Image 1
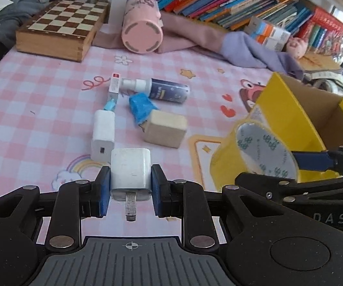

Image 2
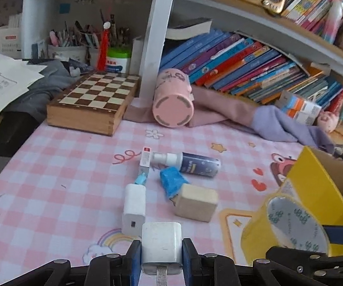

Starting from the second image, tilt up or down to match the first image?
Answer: down
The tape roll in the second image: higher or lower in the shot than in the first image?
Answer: lower
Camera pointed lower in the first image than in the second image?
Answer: yes
